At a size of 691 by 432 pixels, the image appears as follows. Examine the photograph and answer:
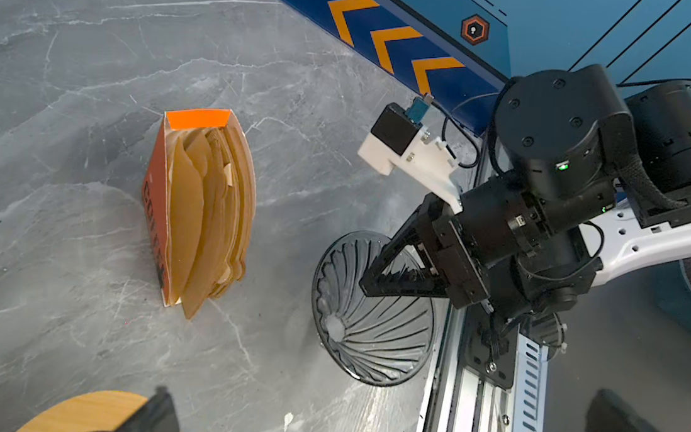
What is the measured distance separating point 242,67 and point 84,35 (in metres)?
0.168

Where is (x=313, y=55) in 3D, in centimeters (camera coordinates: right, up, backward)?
(-4.5, 22.1, -60.4)

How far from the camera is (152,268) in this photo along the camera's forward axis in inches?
15.80

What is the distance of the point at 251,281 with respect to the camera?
1.412 ft

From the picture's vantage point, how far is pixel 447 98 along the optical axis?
71.4 centimetres

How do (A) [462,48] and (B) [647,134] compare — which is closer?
(B) [647,134]

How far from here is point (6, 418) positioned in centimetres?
32.7

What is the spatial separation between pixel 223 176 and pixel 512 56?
486 millimetres

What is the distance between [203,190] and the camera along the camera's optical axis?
0.367 metres

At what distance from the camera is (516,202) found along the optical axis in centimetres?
29.8

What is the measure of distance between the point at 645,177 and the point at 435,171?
142 mm

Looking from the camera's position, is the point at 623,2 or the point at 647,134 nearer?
the point at 647,134

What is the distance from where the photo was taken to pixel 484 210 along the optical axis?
0.309 meters

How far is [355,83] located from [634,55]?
40.4cm

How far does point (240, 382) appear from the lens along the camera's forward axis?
0.390 meters

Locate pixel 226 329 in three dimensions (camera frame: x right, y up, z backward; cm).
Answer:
(-10.5, -9.3, -40.3)

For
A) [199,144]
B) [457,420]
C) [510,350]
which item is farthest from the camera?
[510,350]

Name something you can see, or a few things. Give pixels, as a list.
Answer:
- dripper [374,327]
